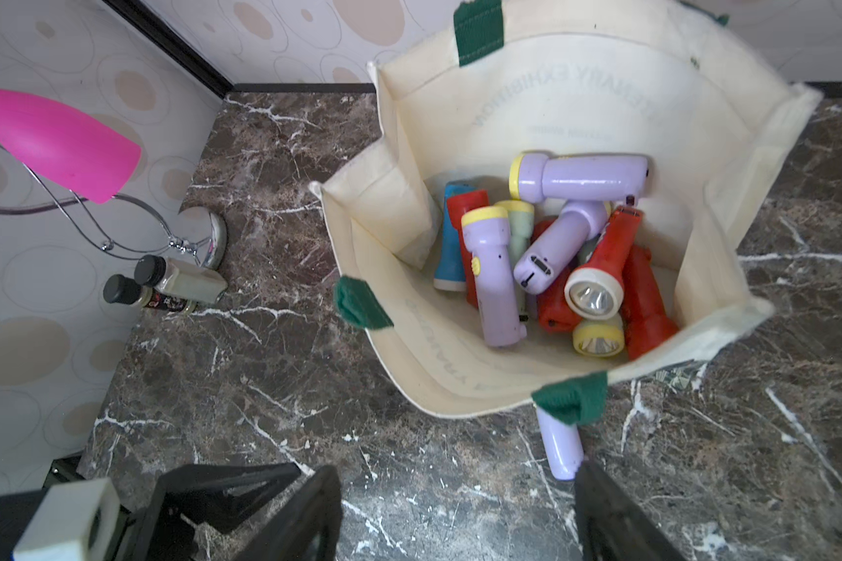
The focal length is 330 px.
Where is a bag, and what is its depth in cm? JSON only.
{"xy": [574, 76], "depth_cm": 25.5}
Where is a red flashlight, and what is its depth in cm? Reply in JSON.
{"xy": [460, 203], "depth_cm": 34.3}
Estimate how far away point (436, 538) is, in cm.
37.0
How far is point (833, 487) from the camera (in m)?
0.286
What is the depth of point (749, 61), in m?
0.172
